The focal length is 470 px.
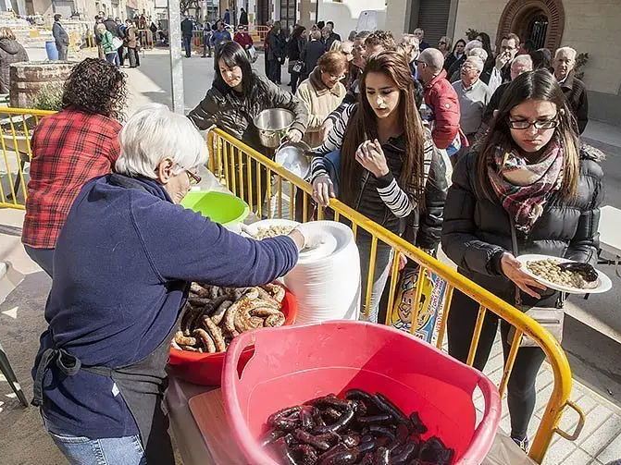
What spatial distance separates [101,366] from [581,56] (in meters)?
14.4

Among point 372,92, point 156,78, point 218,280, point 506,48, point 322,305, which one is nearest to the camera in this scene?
point 218,280

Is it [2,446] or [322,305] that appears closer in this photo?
[322,305]

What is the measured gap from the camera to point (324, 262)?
203 cm

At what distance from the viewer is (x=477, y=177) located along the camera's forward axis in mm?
2300

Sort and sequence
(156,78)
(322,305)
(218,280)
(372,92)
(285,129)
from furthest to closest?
(156,78) > (285,129) > (372,92) > (322,305) > (218,280)

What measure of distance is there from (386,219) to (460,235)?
538 millimetres

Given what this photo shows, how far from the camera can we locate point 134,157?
1510mm

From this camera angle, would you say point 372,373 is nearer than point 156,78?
Yes

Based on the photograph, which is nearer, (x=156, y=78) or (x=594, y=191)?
(x=594, y=191)

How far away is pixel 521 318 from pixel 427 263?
46 centimetres

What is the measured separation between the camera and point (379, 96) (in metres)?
2.58

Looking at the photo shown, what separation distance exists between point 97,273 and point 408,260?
6.24ft

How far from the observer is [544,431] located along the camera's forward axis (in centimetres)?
172

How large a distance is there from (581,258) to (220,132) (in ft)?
9.96

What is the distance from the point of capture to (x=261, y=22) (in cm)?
3597

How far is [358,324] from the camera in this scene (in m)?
1.80

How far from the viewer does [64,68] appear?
811 cm

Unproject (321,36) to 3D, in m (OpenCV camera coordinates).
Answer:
(0.31, -5.57, 13.51)

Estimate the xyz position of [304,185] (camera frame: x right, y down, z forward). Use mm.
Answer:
(-41, -291, 2930)

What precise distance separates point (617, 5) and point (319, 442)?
14187 mm

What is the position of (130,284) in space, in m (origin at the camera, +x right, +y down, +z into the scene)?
(-0.56, 0.16, 1.45)

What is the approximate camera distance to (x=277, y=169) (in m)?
3.23
